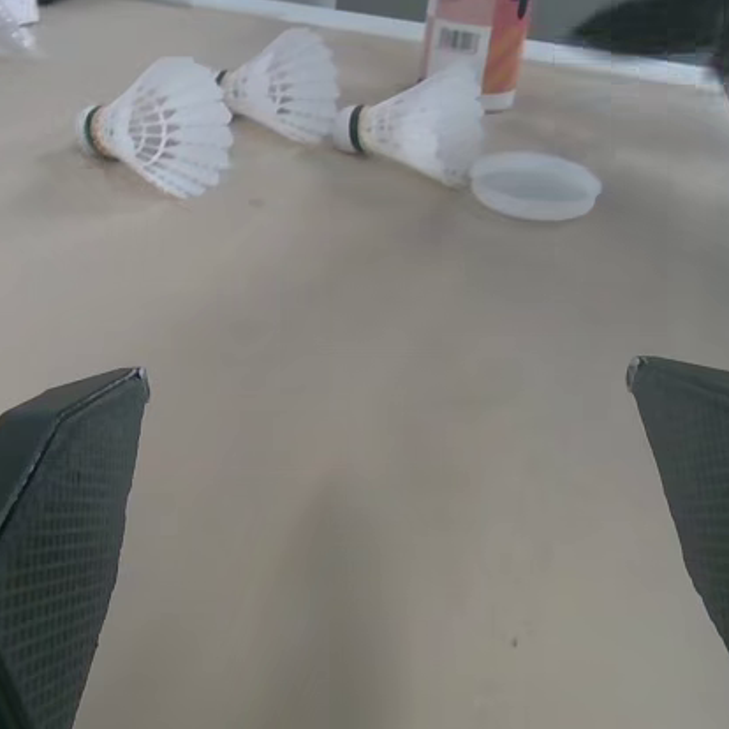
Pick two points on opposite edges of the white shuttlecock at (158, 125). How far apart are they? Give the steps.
Real size ≈ 5.6 cm
Opposite edges: (131, 84), (203, 193)
Size in pixels = sqrt((203 - 131)^2 + (193 - 84)^2) = 131 px
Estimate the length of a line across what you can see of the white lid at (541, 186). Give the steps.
Real size ≈ 6.8 cm
Opposite edges: (470, 178), (597, 194)
Size in pixels = sqrt((597 - 470)^2 + (194 - 178)^2) = 128 px
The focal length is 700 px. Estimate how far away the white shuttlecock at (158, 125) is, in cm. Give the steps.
Depth = focal length * real size / size in pixels = 700 * 5.6 / 131 = 29.9 cm
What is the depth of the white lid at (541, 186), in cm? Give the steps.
Depth = focal length * real size / size in pixels = 700 * 6.8 / 128 = 37.2 cm
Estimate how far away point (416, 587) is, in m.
0.165
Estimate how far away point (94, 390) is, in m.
0.081
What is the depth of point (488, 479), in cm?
19.6
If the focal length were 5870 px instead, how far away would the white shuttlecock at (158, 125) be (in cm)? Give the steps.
Depth = focal length * real size / size in pixels = 5870 * 5.6 / 131 = 250.9 cm
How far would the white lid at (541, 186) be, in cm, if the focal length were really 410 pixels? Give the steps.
Depth = focal length * real size / size in pixels = 410 * 6.8 / 128 = 21.8 cm
